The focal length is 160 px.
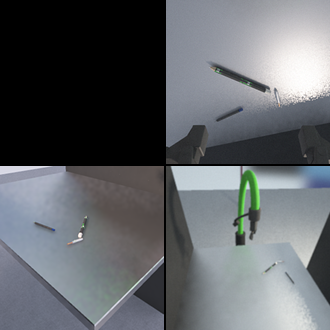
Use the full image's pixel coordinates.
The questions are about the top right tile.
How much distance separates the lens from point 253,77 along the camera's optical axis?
34.8cm

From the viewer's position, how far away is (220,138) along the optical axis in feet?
1.753

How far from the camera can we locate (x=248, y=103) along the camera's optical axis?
0.406 m

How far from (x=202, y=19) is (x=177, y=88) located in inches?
7.48

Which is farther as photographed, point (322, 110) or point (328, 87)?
point (322, 110)

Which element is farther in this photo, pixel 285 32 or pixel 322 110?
pixel 322 110

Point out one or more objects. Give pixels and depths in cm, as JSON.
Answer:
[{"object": "pencil", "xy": [241, 80], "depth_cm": 34.2}, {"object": "plug", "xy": [277, 97], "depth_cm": 37.5}, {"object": "pen", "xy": [229, 114], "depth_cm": 43.2}]

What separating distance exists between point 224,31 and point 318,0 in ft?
0.511

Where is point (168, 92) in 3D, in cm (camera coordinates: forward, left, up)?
(39.5, 19.3, -2.6)

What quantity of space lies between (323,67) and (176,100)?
13.85 inches

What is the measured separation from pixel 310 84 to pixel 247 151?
1.902 ft

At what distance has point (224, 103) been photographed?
0.411 m

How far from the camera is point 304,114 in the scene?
0.426m

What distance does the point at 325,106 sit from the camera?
0.398m

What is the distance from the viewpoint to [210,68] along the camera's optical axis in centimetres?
33.7

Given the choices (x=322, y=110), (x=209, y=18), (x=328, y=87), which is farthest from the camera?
(x=322, y=110)

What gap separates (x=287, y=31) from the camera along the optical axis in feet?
0.897

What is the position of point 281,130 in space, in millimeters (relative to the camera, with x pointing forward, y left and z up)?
(480, -102, -144)
